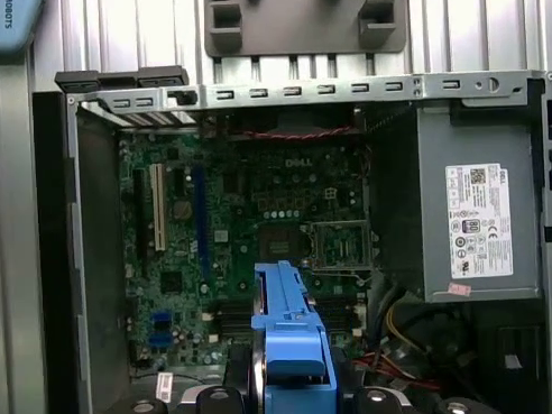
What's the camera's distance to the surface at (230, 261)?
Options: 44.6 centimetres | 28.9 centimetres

44.6 centimetres

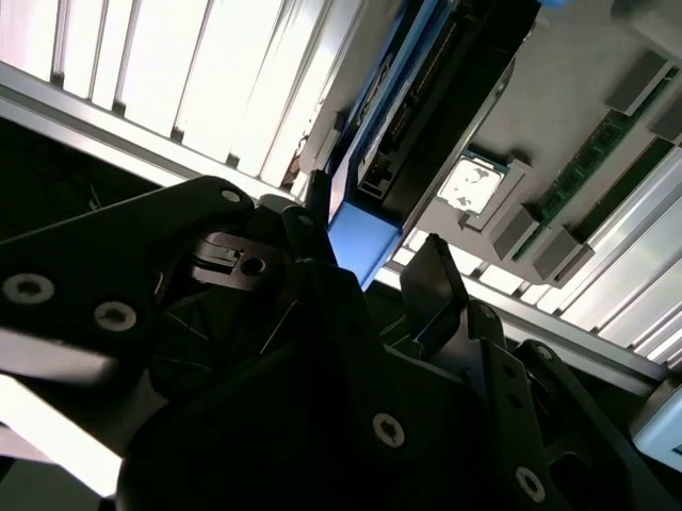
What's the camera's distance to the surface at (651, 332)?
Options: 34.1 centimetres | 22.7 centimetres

34.1 centimetres

